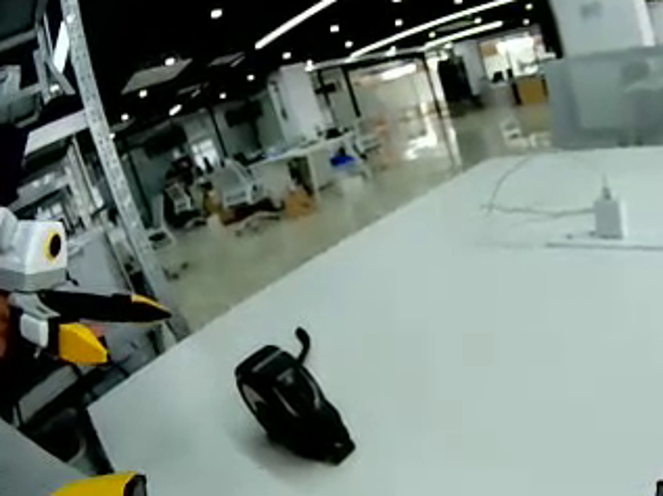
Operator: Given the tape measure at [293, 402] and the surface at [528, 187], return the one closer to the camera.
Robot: I'd say the tape measure at [293, 402].
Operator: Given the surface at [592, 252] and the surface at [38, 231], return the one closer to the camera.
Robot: I'd say the surface at [38, 231].
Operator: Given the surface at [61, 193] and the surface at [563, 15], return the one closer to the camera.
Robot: I'd say the surface at [61, 193].
